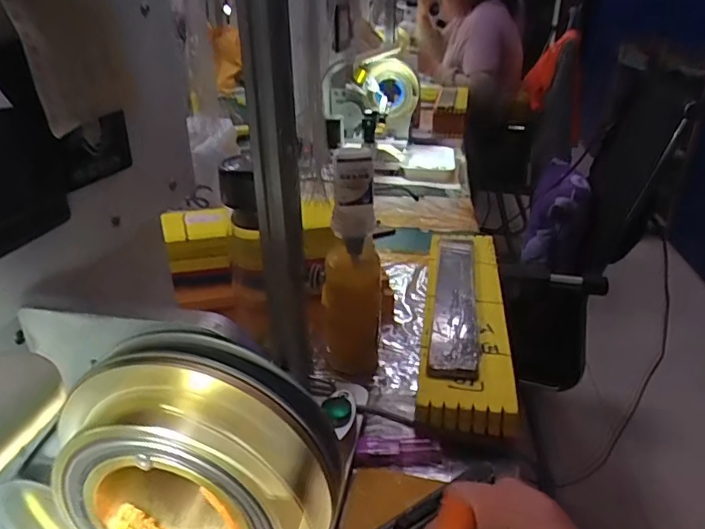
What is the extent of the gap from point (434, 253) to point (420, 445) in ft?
1.04

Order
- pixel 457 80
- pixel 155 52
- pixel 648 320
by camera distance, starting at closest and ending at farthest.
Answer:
pixel 155 52 < pixel 648 320 < pixel 457 80

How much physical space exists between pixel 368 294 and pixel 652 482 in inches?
69.12

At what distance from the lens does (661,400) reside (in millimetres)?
1842

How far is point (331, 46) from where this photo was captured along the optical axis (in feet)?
3.86

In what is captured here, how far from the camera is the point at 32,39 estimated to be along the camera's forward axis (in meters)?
0.25

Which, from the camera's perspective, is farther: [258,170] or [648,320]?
[648,320]

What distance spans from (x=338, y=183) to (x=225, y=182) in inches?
3.76

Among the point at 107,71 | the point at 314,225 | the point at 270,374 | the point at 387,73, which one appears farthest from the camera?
the point at 387,73

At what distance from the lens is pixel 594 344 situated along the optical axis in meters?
1.73

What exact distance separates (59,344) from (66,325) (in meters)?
0.01

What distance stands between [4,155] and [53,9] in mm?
79

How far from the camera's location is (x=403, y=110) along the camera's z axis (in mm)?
1242

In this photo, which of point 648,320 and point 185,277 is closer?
point 185,277

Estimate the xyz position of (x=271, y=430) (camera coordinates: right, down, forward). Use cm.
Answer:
(-3.1, 6.3, 20.6)

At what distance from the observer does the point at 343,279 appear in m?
0.48

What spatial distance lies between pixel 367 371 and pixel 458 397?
126 mm

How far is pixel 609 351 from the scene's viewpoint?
1743mm

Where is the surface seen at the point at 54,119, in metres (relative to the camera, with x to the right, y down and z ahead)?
(-0.145, -0.070, 0.262)

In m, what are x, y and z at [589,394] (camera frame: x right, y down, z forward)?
(0.778, 0.426, 1.774)

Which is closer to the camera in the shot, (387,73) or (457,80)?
(387,73)

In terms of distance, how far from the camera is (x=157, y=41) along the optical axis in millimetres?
355

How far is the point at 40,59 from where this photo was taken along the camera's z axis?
253 millimetres
